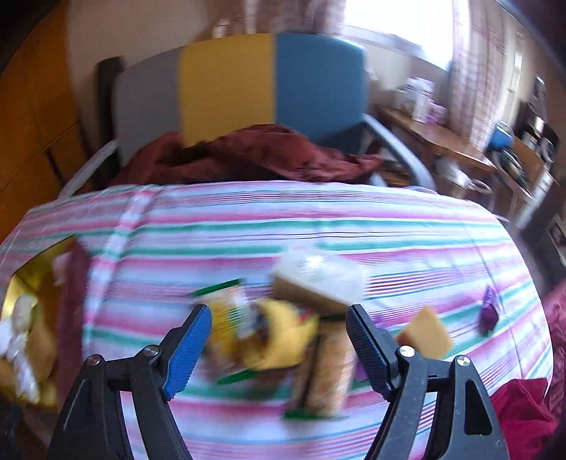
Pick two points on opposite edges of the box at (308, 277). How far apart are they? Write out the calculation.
Actual span ≈ 9.4 cm
Edge pixels: (275, 264), (363, 298)
Span in pixels = sqrt((363 - 275)^2 + (298 - 264)^2) = 94 px
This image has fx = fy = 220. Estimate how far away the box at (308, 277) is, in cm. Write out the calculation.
Depth = focal length * actual span / span in pixels = 220 * 9.4 / 94 = 22.0 cm
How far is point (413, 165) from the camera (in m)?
0.506
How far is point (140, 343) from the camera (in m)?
0.194
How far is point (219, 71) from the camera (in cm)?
60.6
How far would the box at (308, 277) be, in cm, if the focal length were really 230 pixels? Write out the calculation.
Depth = focal length * actual span / span in pixels = 230 * 9.4 / 94 = 23.0 cm
